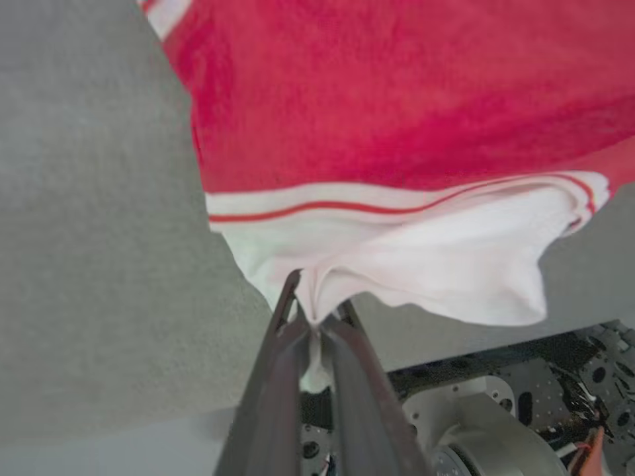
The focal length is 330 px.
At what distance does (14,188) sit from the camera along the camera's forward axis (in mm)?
140

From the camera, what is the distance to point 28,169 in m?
0.14

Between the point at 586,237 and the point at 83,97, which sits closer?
the point at 83,97

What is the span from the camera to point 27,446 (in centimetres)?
17.6

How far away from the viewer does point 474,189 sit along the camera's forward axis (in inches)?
5.82

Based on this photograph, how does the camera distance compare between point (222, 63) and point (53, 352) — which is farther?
point (53, 352)

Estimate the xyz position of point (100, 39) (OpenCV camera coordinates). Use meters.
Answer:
(-0.089, -0.082, 0.128)

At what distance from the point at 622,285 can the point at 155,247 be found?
257 millimetres

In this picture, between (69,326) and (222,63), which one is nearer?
(222,63)

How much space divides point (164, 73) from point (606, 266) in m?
0.25

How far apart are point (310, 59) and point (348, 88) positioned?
0.02 meters

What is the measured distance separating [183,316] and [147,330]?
0.02m

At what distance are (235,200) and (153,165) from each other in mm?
39

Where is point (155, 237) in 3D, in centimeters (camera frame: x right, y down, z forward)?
(-7.6, 0.0, 15.2)

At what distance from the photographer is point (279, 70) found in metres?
0.13

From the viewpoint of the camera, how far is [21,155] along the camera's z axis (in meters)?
0.14

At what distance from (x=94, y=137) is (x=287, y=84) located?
0.09m

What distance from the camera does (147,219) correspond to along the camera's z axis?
0.15 metres

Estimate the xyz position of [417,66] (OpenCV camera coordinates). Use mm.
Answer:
(42, -71, 132)

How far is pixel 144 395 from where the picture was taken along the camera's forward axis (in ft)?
0.58

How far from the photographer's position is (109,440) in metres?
0.18
